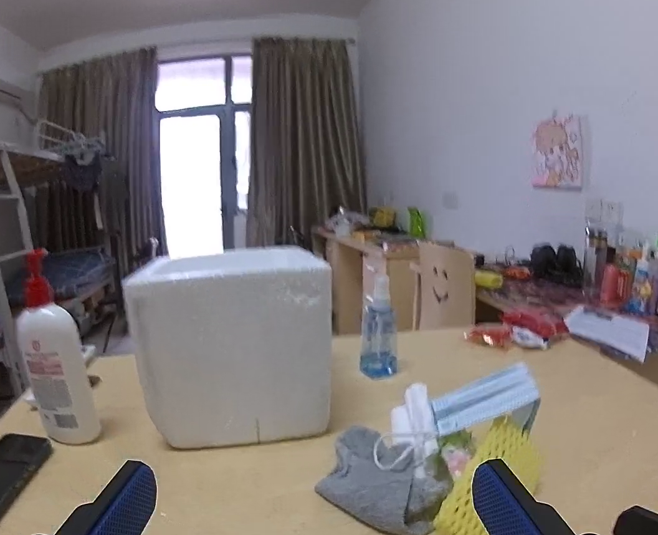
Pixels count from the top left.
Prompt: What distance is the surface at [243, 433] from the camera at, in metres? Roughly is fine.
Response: 0.32 metres

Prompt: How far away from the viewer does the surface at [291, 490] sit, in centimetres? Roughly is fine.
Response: 26 centimetres

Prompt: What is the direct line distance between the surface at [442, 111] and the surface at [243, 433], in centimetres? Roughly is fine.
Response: 238 centimetres

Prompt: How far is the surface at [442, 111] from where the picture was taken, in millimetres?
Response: 2236 millimetres

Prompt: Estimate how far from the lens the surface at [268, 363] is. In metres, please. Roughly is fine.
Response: 0.31 metres

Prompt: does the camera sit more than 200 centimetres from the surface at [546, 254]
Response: no

